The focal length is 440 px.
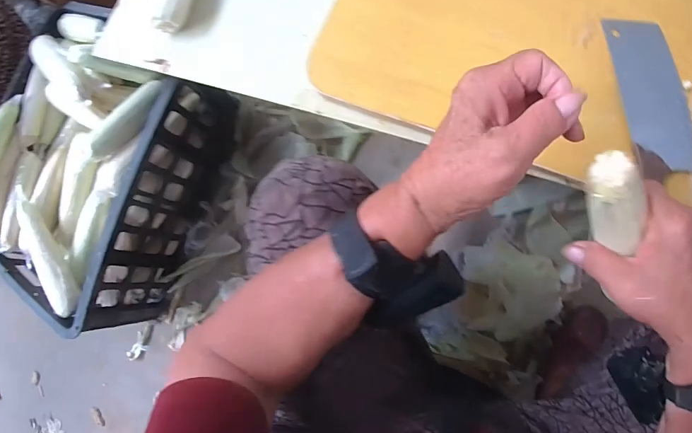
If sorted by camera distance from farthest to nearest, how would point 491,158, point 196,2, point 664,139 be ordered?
point 196,2 > point 664,139 > point 491,158

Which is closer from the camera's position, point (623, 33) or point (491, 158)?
point (491, 158)

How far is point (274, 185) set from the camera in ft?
1.04

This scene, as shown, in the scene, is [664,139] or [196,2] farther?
[196,2]

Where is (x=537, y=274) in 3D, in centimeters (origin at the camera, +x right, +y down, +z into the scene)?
(28.6, 9.5, 61.1)

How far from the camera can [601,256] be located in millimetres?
259

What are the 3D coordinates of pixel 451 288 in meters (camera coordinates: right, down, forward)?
(0.072, 0.051, 0.294)

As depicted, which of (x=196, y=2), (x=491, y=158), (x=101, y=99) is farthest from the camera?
(x=101, y=99)

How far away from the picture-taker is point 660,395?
0.789 ft

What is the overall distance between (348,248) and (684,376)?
24.8 cm

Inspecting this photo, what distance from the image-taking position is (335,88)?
0.40 meters

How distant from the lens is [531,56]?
214 mm

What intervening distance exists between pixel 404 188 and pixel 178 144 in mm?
455

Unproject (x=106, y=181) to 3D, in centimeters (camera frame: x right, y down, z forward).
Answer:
(-32.0, -3.6, 51.5)

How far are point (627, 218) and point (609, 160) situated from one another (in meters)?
0.04

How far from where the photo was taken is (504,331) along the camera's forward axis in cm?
56.8

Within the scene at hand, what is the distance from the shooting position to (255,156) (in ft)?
2.43

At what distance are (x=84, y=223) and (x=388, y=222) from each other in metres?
0.49

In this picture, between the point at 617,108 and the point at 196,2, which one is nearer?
the point at 617,108

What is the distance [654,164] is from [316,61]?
35.2 cm

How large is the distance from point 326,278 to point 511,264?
0.46 metres

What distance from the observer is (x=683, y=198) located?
13.51 inches

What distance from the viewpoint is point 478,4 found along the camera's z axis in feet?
1.28
